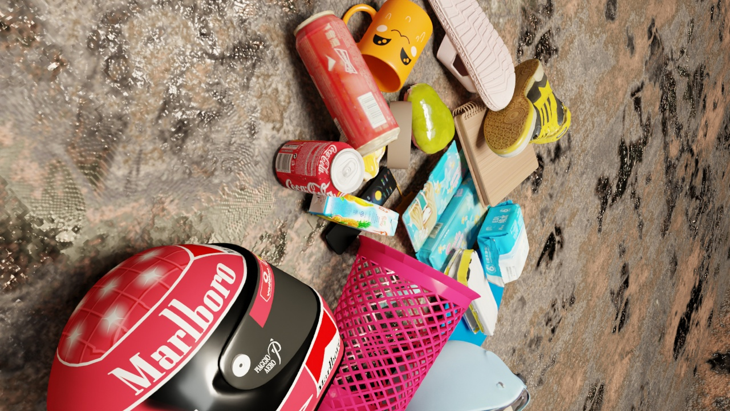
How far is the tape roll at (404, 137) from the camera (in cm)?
72.7
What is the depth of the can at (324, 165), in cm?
62.5
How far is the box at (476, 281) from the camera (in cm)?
87.7
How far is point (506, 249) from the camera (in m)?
0.849
